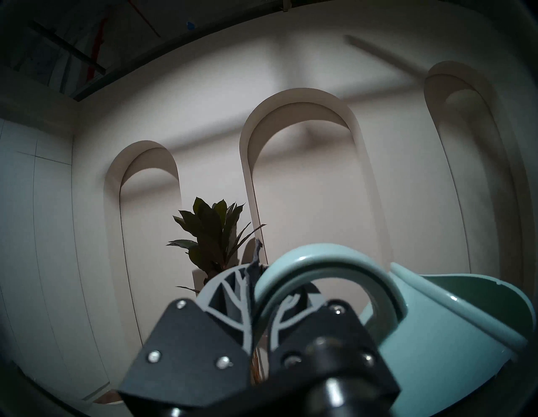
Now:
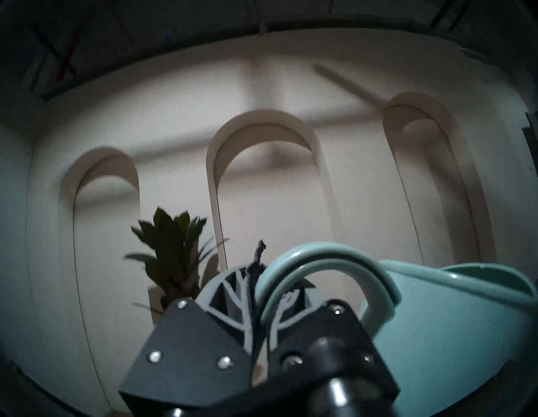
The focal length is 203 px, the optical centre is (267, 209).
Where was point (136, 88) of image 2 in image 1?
[166, 80]
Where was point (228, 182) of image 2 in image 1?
[263, 166]
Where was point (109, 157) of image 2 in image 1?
[148, 150]
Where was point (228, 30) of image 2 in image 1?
[251, 10]
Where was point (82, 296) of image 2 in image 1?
[131, 280]
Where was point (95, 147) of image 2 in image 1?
[133, 142]
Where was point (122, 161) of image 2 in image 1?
[161, 153]
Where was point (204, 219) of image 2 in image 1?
[241, 206]
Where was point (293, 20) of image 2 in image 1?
out of view
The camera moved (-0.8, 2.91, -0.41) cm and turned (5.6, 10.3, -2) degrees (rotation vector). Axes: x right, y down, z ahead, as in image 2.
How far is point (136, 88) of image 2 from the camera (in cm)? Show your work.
In image 1: (166, 80)
Lens distortion: too large to triangulate
Depth by eye ≈ 160.9 cm
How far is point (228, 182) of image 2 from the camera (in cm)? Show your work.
In image 1: (263, 166)
Lens distortion: small
Corrected for the turn = (263, 166) rotated by (-5.6, -10.3, 2) degrees = (227, 185)
Shift in y = 185 − 182 = 3 px, too small to triangulate
Depth by eye ≈ 164.4 cm
